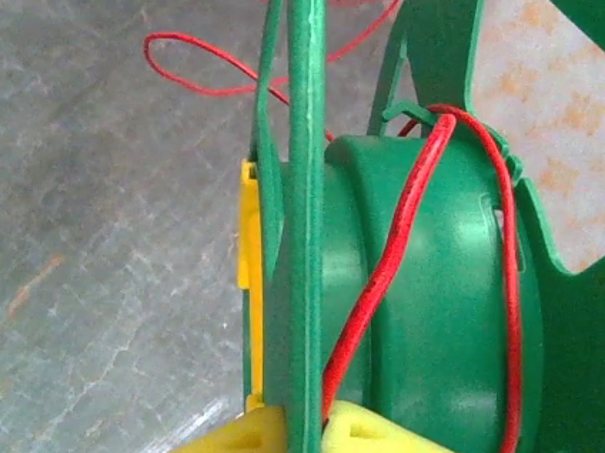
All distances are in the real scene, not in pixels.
d(point (453, 385), point (468, 401)): 0.5 cm
point (453, 305) distance from viewpoint: 11.6 cm
point (468, 401) distance to camera: 11.3 cm
